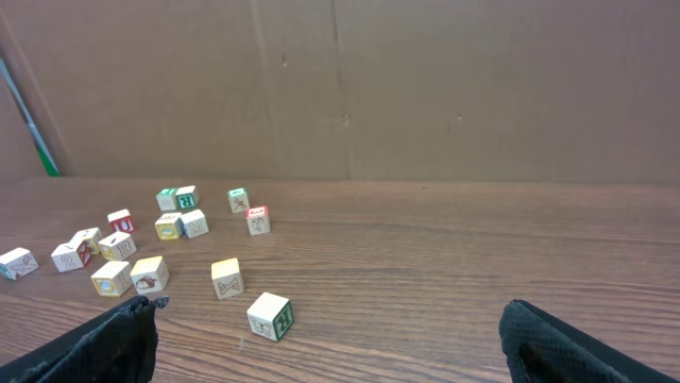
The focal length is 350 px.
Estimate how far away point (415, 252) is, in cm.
42.8
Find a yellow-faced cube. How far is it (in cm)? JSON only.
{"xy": [168, 223], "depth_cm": 51.1}
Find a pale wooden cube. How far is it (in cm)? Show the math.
Pixel: (270, 312)
Endpoints: (249, 308), (291, 323)
Size in pixels = √((291 − 249)² + (323 − 308)²) = 45 px
True size ≈ 4.3 cm
Distance from the camera = focal length × true size ÷ size in pixels = 350 × 4.3 ÷ 45 = 33.4 cm
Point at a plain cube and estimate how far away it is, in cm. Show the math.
Pixel: (227, 281)
Endpoints: (222, 260), (231, 295)
Size in pixels = √((231 − 222)² + (295 − 260)²) = 36 px
True size ≈ 4.1 cm
Distance from the camera = focal length × true size ÷ size in pixels = 350 × 4.1 ÷ 36 = 39.9 cm
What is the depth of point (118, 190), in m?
0.743
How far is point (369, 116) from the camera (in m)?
0.599
